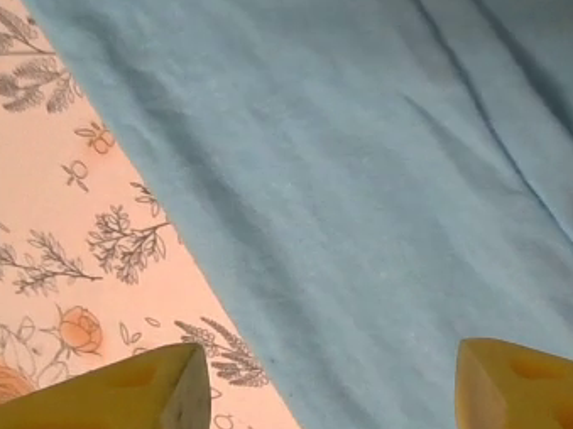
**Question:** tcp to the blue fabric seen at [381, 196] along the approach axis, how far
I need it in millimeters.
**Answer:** Roughly 72 mm ahead of the tips.

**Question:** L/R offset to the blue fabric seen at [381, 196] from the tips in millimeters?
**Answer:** That's 14 mm to the right.

